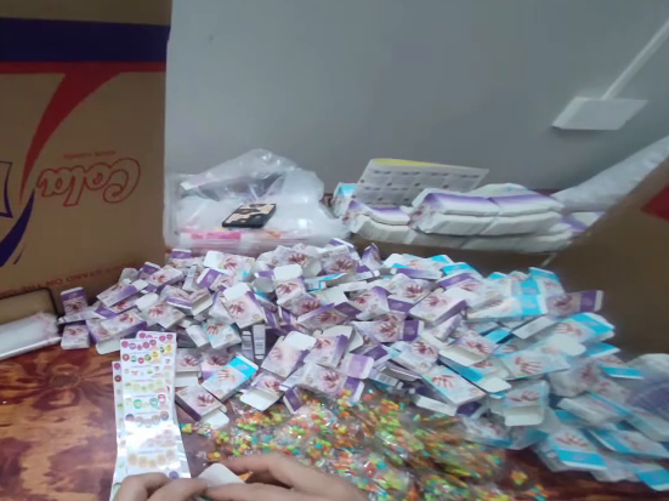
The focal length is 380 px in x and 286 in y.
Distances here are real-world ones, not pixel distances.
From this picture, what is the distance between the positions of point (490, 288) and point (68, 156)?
628mm

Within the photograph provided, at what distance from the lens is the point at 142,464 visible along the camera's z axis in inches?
11.90

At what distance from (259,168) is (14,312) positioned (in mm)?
675

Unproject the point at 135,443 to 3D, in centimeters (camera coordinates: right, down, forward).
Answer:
(-19.1, 26.5, 31.9)

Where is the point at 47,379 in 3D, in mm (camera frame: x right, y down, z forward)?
(-388, 230, 412)

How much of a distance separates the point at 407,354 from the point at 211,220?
46.0 centimetres

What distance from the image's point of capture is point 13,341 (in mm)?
421

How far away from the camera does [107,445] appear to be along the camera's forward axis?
355 millimetres

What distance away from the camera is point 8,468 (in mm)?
278

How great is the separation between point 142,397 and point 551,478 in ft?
1.731

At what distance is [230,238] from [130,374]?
0.391 metres

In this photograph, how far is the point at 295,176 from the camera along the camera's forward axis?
1021 mm

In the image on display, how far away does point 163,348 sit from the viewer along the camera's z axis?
46.9 centimetres

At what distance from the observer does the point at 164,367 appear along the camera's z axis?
439mm

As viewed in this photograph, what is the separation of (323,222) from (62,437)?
0.646 meters

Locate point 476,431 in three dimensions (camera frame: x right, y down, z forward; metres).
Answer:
(0.184, 0.315, 0.554)

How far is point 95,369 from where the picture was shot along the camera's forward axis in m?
0.459

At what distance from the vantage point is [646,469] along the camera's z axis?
0.603 meters
